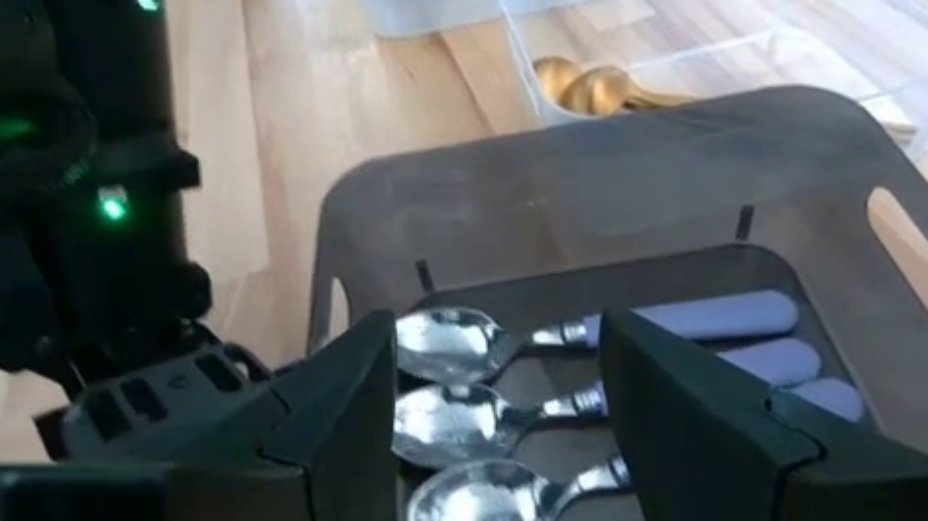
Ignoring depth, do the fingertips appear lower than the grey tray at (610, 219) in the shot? yes
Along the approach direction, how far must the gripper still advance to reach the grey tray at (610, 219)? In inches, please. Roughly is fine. 6 in
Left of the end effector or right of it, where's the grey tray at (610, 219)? right
